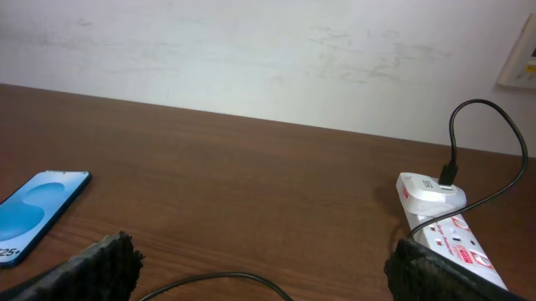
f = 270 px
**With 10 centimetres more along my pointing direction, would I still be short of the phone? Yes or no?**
yes

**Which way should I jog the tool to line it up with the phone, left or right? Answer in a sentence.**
Relative to the end effector, the phone falls on the left.

